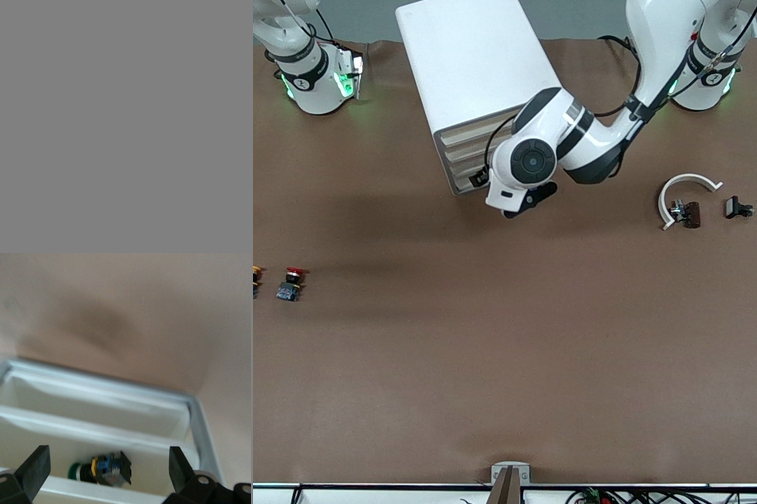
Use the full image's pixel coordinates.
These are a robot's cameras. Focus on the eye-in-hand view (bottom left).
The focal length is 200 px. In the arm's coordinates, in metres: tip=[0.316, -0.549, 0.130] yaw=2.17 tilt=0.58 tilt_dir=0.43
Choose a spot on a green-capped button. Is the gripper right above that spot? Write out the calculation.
Green-capped button: pixel (102, 470)
Going straight down, the gripper lands at: (125, 363)
Offset right in the picture ~ -0.019 m
Offset up in the picture ~ -0.093 m
Picture right, in the arm's axes = (cos(yaw), sin(yaw)) = (cos(2.17), sin(2.17)) = (-0.564, 0.826)
Picture up, in the arm's axes = (-sin(yaw), cos(yaw)) = (-0.826, -0.564)
Move = offset right * picture right + offset up * picture up = -0.019 * (-0.564, 0.826) + (-0.093) * (-0.826, -0.564) = (0.088, 0.037) m
Target = tip + move = (0.316, -0.549) + (0.088, 0.037) = (0.404, -0.512) m
Distance to move = sqrt(0.088**2 + 0.037**2) = 0.095 m
Lined up (within 0.02 m)? 0.095 >= 0.02, so no
